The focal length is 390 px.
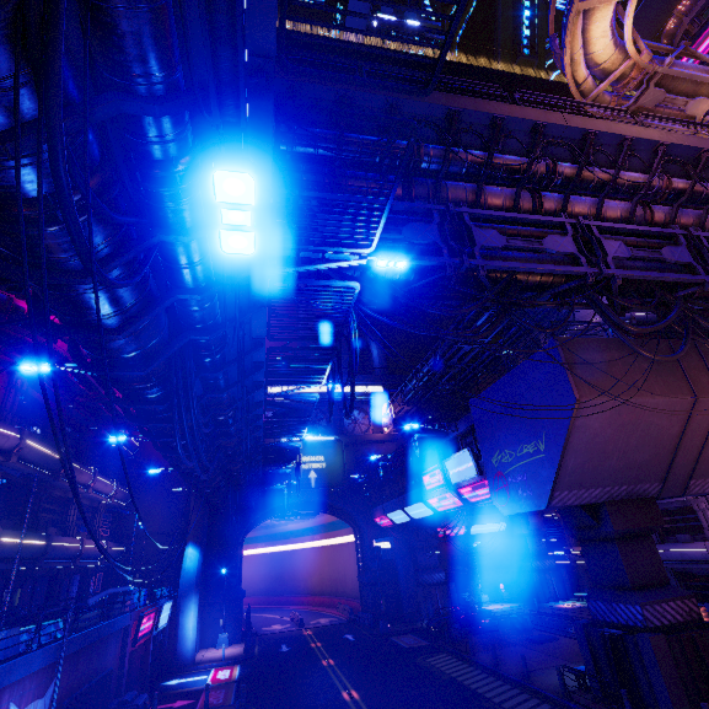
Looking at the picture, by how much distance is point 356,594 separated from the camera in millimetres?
46096

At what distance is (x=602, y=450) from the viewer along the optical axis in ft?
52.4

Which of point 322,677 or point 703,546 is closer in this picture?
point 322,677

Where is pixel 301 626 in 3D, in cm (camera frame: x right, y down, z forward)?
(-547, 2813, 3981)

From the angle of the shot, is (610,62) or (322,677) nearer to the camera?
(610,62)

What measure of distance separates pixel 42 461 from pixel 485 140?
87.9 feet

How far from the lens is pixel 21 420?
21.7 m

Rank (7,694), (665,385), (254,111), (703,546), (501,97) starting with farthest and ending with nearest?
(501,97), (703,546), (665,385), (7,694), (254,111)

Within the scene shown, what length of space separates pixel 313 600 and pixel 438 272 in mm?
57101

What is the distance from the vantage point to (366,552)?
41288 mm

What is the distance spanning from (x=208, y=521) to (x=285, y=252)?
37502 mm

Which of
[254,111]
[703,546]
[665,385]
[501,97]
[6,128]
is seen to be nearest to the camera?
[6,128]

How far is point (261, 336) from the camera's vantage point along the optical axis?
10.9 meters

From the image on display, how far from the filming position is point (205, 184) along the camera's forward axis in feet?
21.4

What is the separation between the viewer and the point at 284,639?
3498 centimetres

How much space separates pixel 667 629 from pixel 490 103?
66.0ft

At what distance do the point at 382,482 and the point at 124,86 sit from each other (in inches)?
1475

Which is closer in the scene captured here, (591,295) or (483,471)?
(591,295)

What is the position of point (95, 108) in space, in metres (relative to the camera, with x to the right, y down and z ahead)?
(-2.67, -2.52, 4.08)

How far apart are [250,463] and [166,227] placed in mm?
17787

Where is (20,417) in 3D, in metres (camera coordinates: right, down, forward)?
(-18.57, 3.51, 21.49)

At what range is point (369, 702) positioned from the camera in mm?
18683

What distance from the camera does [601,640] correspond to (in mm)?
16286
